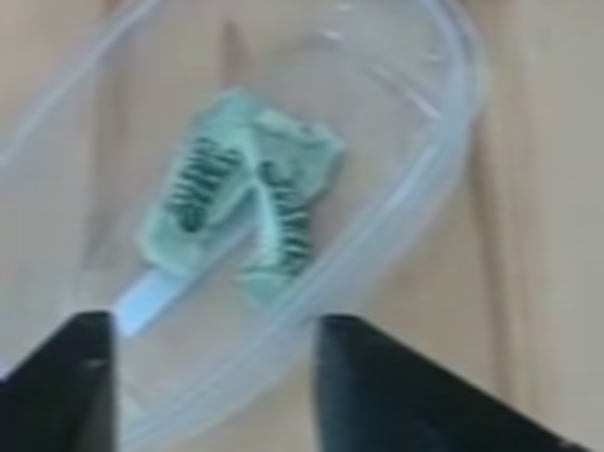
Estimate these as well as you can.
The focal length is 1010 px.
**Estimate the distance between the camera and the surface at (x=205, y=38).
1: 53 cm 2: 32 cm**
2

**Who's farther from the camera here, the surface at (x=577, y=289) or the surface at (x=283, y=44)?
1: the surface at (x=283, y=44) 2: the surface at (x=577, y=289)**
1

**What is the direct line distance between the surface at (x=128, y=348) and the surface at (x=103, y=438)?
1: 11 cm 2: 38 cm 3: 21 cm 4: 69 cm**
3

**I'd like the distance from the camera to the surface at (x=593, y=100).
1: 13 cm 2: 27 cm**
2

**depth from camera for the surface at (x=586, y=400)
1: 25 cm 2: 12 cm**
1

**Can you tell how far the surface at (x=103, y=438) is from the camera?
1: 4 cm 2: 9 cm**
2

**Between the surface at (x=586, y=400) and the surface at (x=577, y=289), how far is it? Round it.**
3 cm

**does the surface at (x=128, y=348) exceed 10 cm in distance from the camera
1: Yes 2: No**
1

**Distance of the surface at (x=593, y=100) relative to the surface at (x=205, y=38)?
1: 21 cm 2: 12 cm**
2

